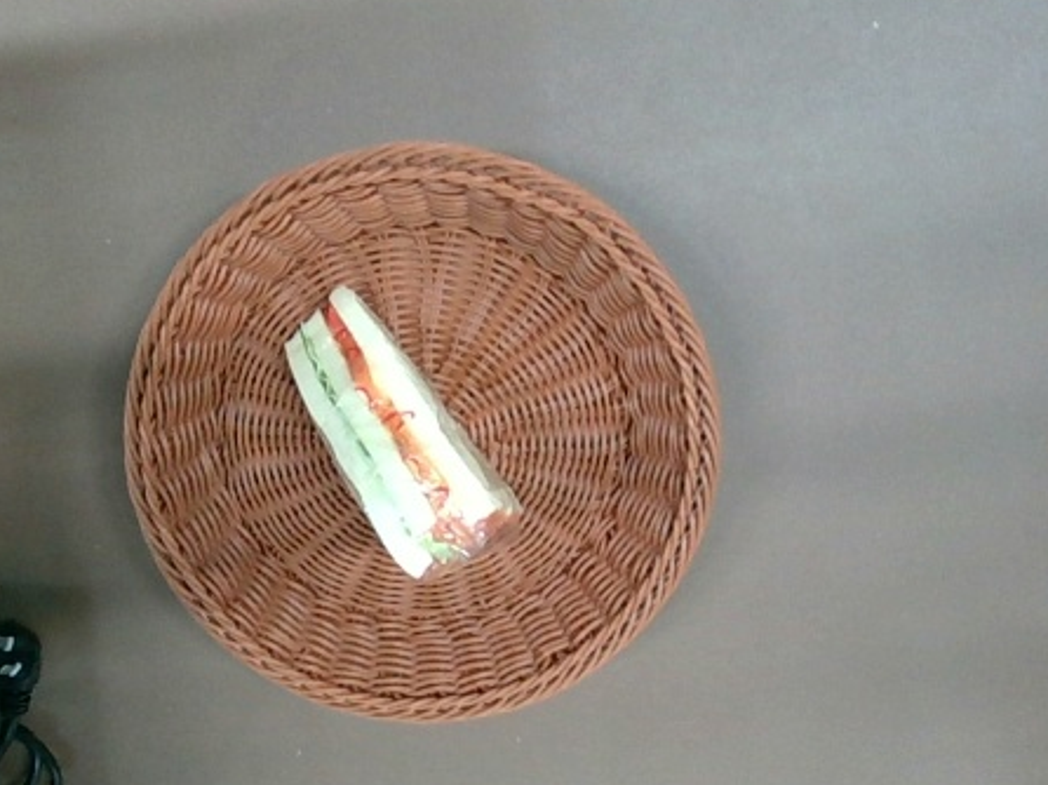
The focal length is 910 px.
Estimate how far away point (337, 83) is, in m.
0.456
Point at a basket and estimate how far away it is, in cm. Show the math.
Location: (619, 572)
Edge pixels: (123, 432), (720, 432)
Apparent span = 720 - 123 = 597 px
Physical span: about 29.1 cm
Depth = focal length * physical span / apparent span = 910 * 29.1 / 597 = 44.4 cm
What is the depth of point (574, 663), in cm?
47.0
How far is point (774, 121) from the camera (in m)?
0.456
